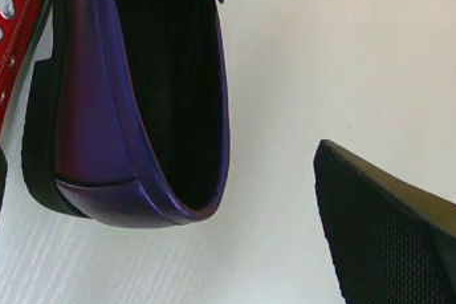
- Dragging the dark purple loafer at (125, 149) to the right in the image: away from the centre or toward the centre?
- Toward the centre
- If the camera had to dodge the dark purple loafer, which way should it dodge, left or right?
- Right
